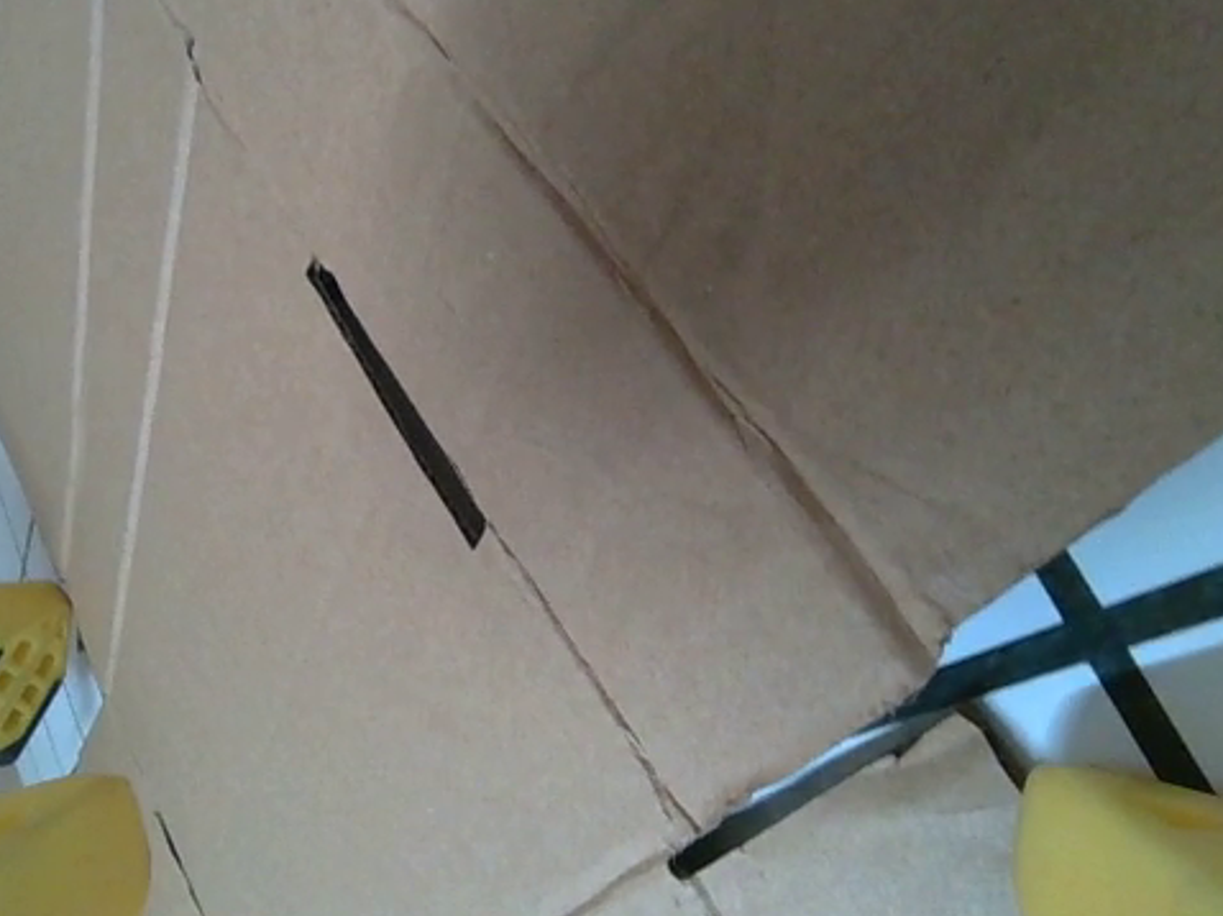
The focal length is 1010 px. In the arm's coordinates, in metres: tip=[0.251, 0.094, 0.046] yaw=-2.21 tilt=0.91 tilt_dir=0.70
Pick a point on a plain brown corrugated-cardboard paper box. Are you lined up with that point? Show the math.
Plain brown corrugated-cardboard paper box: pixel (809, 208)
Where the gripper would land if lowered straight down: (818, 700)
Offset right in the image: about -0.004 m
Offset up in the image: about 0.053 m
Image right, in the arm's axes = (cos(yaw), sin(yaw)) = (cos(-2.21), sin(-2.21)) = (-0.597, -0.803)
Image up, in the arm's axes = (-sin(yaw), cos(yaw)) = (0.803, -0.597)
Move = offset right * image right + offset up * image up = -0.004 * (-0.597, -0.803) + 0.053 * (0.803, -0.597) = (0.045, -0.028) m
New position = tip + move = (0.251, 0.094) + (0.045, -0.028) = (0.296, 0.066) m
Distance to move = sqrt(0.045^2 + (-0.028)^2) = 0.053 m
Lined up (within 0.02 m)? 0.053 >= 0.02, so no
